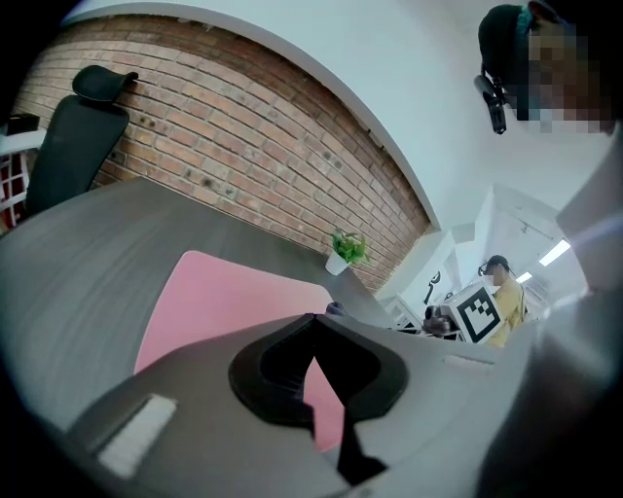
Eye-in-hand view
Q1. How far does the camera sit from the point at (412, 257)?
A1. Roughly 1187 mm from the viewpoint.

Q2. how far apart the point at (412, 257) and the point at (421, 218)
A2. Somewhere around 361 mm.

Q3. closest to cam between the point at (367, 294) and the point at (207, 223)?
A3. Looks like the point at (207, 223).

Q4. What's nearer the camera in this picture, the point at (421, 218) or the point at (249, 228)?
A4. The point at (249, 228) is nearer the lens.

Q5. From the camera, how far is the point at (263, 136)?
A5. Depth: 481 mm.

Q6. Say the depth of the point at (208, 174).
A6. That's 474 mm.

